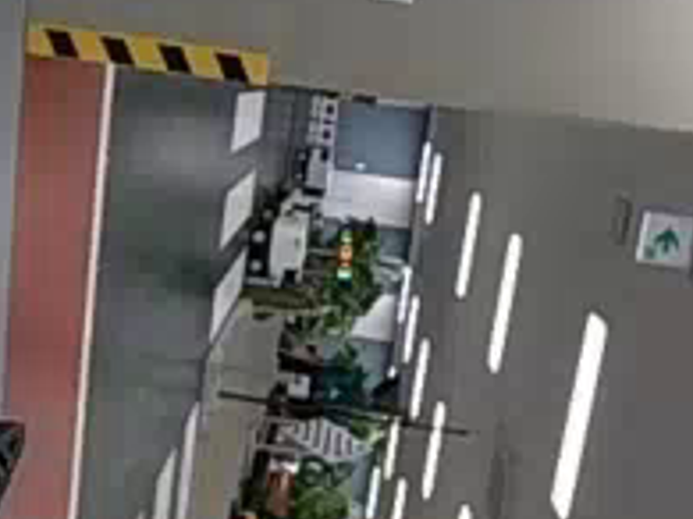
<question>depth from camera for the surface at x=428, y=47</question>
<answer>It's roughly 237.9 centimeters from the lens.</answer>
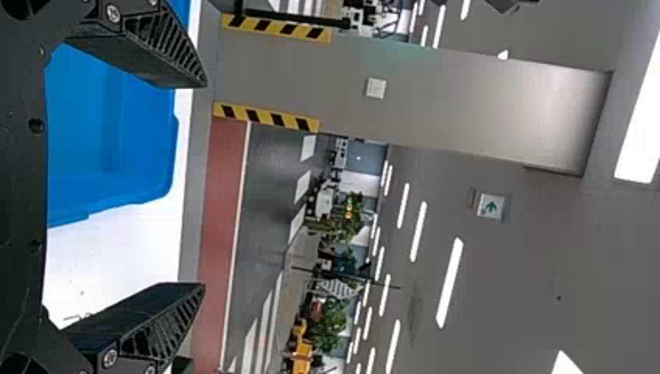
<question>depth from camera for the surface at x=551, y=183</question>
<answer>It's roughly 268.2 centimeters from the lens.</answer>
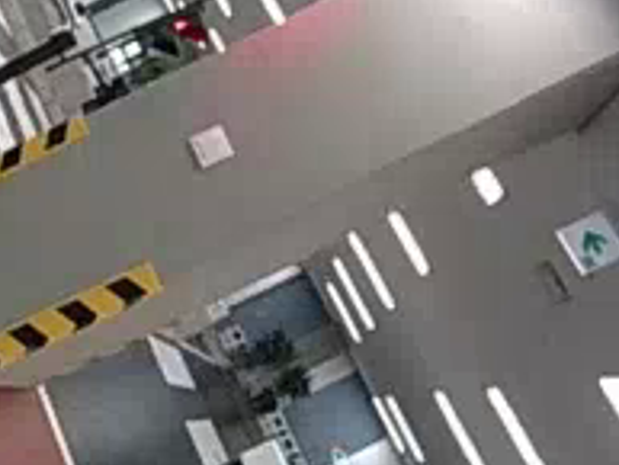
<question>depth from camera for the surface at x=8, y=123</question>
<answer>It's roughly 480.0 centimeters from the lens.</answer>
